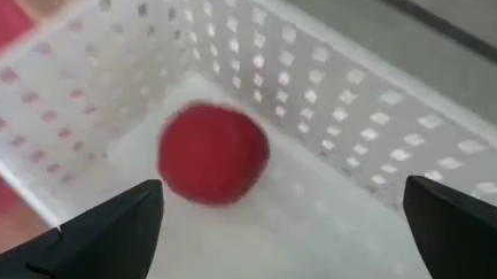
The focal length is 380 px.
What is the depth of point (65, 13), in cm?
18.3
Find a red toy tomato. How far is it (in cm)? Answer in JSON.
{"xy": [215, 147], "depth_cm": 20.9}
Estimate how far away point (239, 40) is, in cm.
23.3
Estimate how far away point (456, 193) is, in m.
0.094
